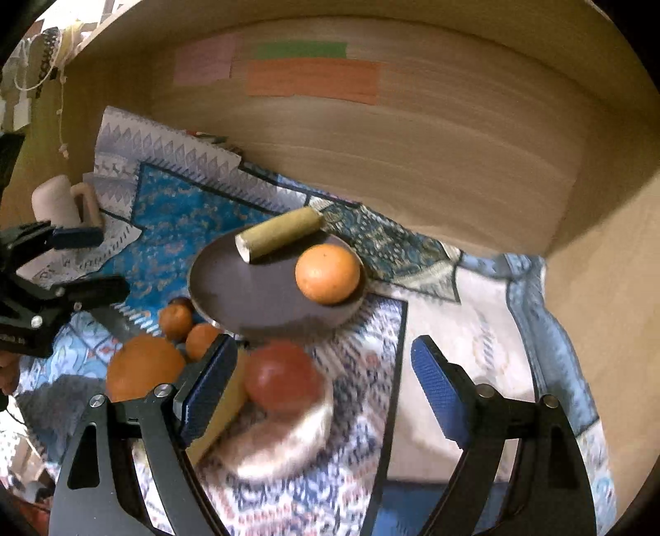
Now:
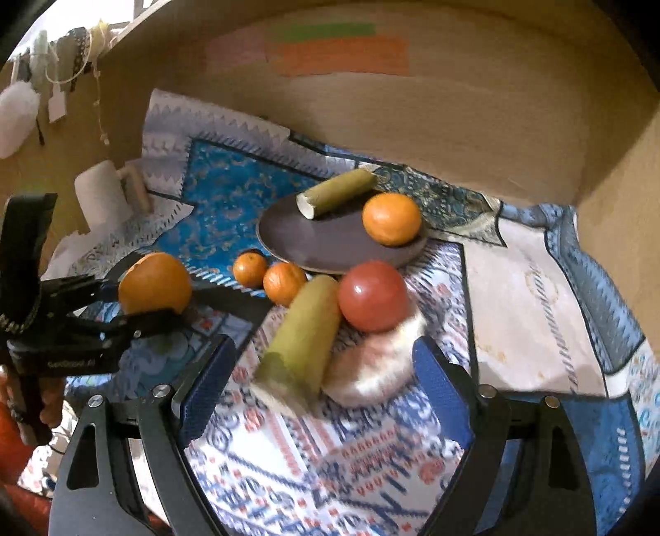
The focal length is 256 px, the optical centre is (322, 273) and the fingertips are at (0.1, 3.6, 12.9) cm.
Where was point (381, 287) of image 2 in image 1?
[284, 376]
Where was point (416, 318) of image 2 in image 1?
[323, 405]
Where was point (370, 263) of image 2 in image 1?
[281, 347]
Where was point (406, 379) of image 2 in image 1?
[308, 461]
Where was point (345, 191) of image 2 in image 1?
[287, 233]
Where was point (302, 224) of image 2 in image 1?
[238, 267]
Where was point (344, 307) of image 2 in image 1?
[250, 387]
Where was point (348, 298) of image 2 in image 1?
[253, 380]
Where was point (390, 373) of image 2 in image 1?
[292, 454]
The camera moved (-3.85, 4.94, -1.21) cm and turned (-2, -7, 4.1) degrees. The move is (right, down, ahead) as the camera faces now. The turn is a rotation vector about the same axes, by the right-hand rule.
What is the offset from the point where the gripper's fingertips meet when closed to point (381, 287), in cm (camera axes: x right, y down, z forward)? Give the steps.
In image 1: (284, 376)
Lens distortion: too large to triangulate
Estimated depth ≈ 15.6 cm
Right of the camera = (x - centre x) · depth / focal length = (381 - 322) · 15.6 / 256 = 3.6 cm
Down from the camera = (y - centre y) · depth / focal length = (287 - 273) · 15.6 / 256 = 0.9 cm
Offset = (right, down, depth) - fingertips = (3.6, 0.9, 15.6) - (0.1, 3.6, 12.9) = (3.5, -2.7, 2.7) cm
Between the fingers? no
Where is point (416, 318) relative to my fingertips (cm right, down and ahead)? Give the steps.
In image 1: (323, 405)
Lens distortion: too large to triangulate
Estimated depth ≈ 16.5 cm
Right of the camera ≈ 6.4 cm
Down from the camera ≈ 3.1 cm
Offset = (right, down, depth) - fingertips = (6.4, 3.1, 16.5) - (0.1, 3.6, 12.9) = (6.3, -0.5, 3.6) cm
Between the fingers? no
